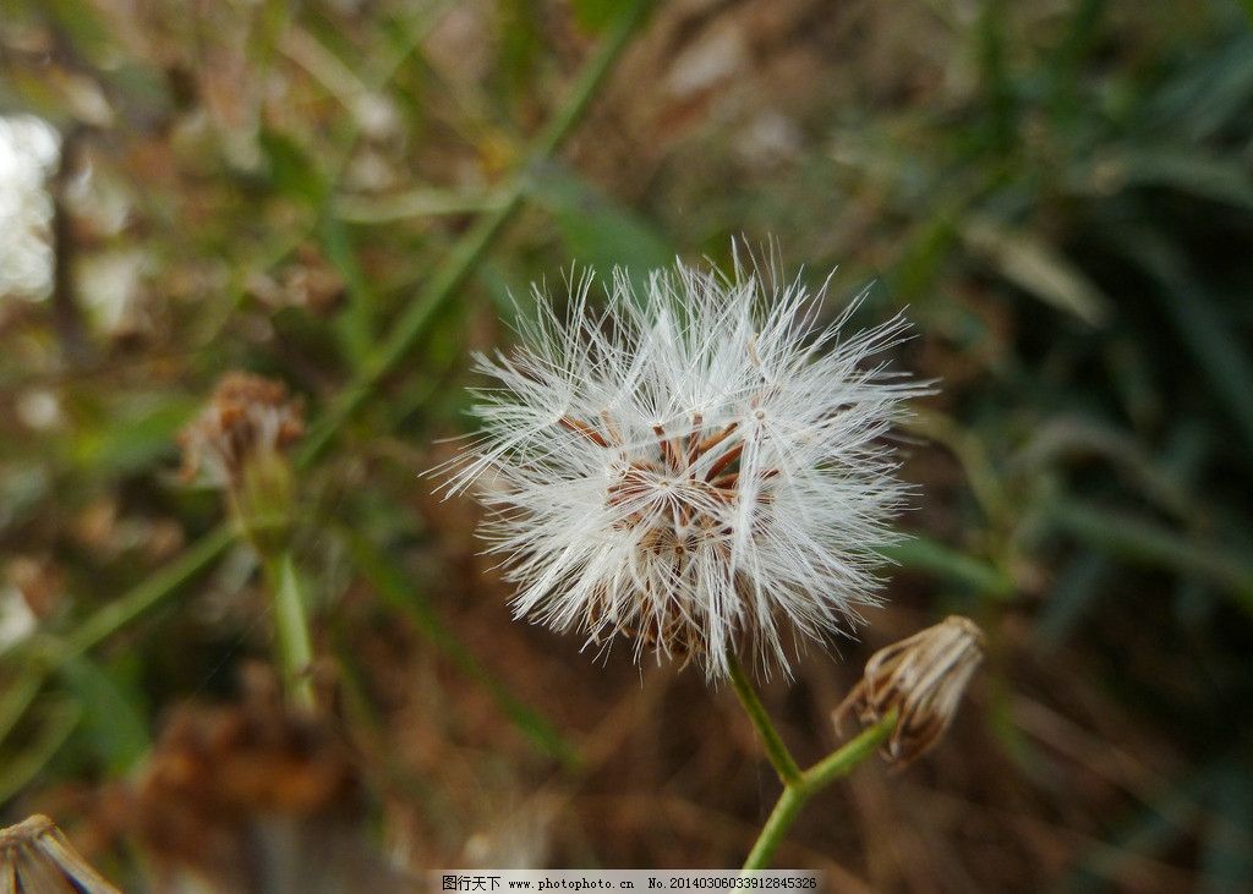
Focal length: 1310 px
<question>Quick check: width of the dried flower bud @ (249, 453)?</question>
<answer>0.7 centimeters</answer>
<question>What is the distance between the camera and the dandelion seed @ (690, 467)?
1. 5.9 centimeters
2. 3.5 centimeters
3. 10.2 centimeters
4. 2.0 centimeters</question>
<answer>1.</answer>
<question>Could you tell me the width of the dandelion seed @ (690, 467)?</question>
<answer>2.1 centimeters</answer>
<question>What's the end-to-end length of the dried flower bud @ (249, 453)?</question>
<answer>1.0 centimeters</answer>
